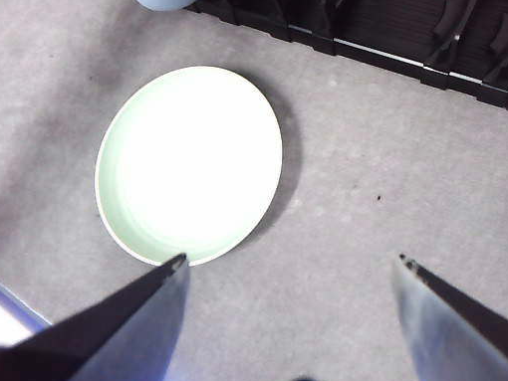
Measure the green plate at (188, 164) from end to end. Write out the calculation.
Physical size ≈ 19.0 cm
Edge pixels: (188, 68), (188, 258)
Size in pixels = 258 - 68 = 190 px
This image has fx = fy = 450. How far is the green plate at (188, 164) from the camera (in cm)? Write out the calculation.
Distance = focal length * physical size / size in pixels = 450 * 19.0 / 190 = 45.0 cm
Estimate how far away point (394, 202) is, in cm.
39.2
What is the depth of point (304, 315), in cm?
39.2
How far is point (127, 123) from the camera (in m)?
0.464
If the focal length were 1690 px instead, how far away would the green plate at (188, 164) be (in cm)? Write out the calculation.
Distance = focal length * physical size / size in pixels = 1690 * 19.0 / 190 = 169.0 cm
